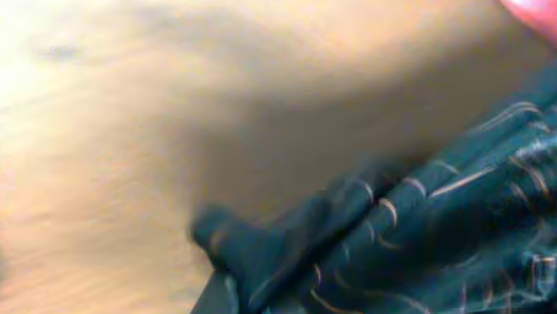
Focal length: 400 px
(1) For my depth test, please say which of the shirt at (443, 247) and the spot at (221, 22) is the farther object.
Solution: The spot at (221, 22).
